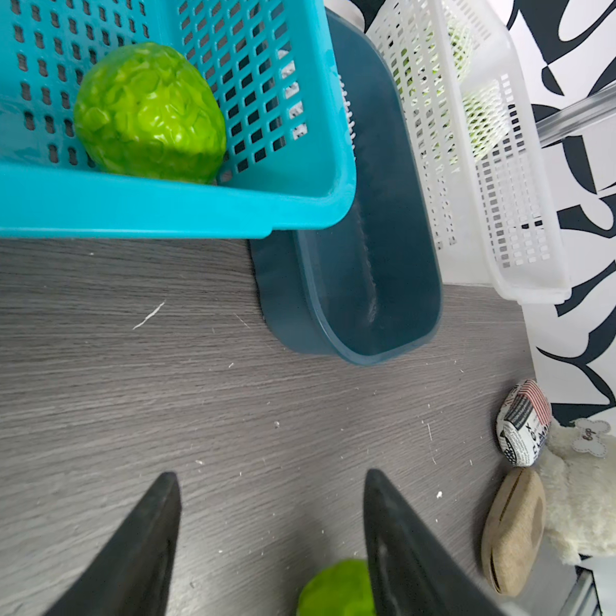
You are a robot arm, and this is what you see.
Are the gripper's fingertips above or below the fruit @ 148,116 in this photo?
below

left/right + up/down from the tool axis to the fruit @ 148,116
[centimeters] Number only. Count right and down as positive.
-5.1, -8.6

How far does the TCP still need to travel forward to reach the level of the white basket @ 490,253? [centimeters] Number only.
19.3

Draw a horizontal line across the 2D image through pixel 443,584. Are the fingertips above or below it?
above

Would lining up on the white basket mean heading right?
yep

